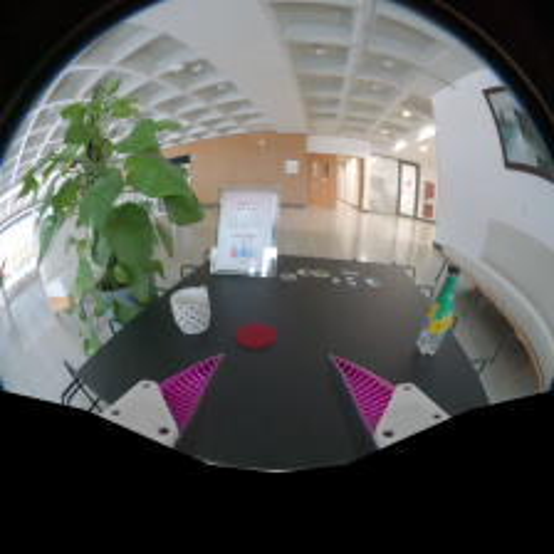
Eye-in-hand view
<question>From the camera's point of view, which is nearer: the surface at column 223, row 132 or the small red round coaster?</question>
<answer>The small red round coaster</answer>
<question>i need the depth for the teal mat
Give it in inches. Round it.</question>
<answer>I can't answer that: there isn't a teal mat in the photo.</answer>
<question>Give a pixel on a large leafy potted plant, and its distance along the optical axis in inches.</question>
<answer>column 112, row 199, 15 inches</answer>
<question>Locate the green-tinted bottle with one point.</question>
<answer>column 438, row 312</answer>
